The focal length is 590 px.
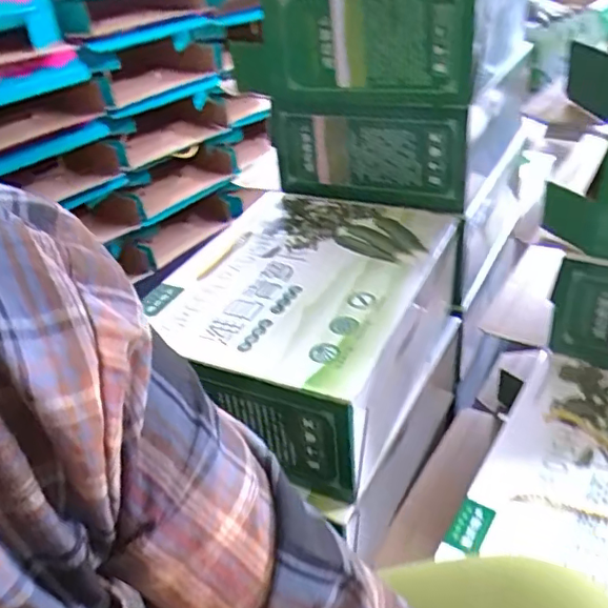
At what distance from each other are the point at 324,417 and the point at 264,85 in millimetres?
507

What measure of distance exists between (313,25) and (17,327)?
0.629 meters

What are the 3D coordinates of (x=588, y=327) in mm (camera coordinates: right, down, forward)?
(328, 27, 681)

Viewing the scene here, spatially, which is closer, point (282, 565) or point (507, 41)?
point (282, 565)

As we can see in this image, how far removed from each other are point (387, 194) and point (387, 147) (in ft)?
0.212

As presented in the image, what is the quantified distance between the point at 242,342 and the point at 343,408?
13.2 cm

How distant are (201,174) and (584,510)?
1.444 metres

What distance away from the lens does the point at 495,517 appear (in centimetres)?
55.2

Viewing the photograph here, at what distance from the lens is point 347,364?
520 mm

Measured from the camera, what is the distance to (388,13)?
661mm

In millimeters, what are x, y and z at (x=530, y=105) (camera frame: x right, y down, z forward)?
(261, -228, 681)

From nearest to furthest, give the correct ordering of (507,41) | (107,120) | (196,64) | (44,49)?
(507,41), (44,49), (107,120), (196,64)

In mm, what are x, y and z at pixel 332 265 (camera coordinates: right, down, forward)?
(33, -44, 672)

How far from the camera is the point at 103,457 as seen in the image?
0.672 feet

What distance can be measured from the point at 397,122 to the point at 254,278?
0.269 m

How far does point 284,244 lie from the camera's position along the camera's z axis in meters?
0.722

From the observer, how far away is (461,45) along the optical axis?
0.664 metres

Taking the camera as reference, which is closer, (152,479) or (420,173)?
(152,479)

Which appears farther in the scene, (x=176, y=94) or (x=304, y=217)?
(x=176, y=94)

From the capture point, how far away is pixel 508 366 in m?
0.821

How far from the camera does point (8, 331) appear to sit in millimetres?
185

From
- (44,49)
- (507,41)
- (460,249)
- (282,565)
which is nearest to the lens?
(282,565)

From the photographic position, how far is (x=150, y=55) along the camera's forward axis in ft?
4.896
